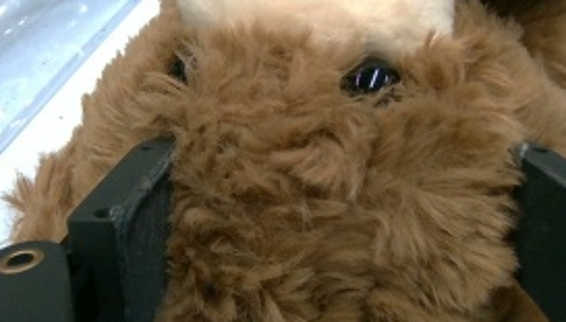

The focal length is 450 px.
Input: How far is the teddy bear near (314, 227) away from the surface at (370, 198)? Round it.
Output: 1 cm.
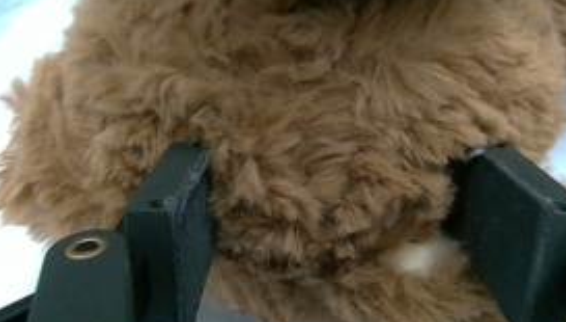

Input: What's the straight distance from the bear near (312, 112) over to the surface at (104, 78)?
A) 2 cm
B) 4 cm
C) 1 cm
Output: B
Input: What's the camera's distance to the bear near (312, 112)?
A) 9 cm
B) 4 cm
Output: A
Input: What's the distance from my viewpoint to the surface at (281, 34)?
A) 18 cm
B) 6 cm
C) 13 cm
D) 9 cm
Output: D
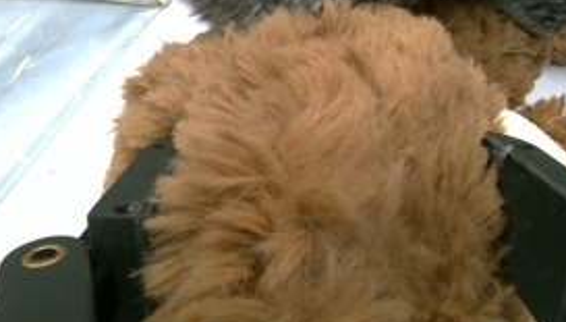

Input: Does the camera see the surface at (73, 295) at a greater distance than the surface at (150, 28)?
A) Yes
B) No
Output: B
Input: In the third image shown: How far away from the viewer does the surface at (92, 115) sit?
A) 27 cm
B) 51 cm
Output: A
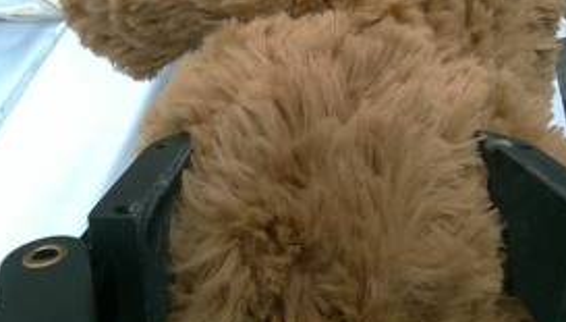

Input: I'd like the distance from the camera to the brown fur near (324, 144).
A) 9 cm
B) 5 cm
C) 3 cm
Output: A
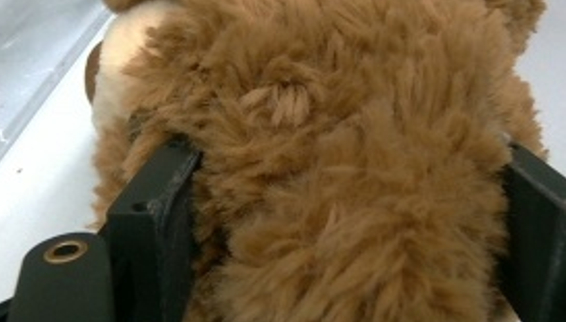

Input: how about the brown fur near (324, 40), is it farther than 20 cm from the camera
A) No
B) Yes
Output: A
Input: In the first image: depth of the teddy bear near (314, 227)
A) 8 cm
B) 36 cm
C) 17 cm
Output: A
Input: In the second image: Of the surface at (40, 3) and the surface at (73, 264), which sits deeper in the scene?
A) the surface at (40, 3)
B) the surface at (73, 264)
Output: A
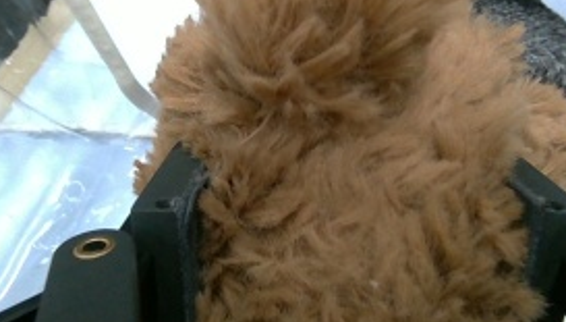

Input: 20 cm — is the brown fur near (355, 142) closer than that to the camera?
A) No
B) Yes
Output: B
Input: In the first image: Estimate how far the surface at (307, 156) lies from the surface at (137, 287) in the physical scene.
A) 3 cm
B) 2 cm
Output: A
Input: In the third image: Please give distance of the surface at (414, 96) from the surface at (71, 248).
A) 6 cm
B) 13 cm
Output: A
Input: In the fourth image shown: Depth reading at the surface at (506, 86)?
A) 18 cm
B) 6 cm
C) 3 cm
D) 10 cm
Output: D
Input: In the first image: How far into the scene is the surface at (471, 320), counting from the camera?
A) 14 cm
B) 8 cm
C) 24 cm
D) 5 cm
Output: B
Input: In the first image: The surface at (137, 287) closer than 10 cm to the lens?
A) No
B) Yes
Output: B
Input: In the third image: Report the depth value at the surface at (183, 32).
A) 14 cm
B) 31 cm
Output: B
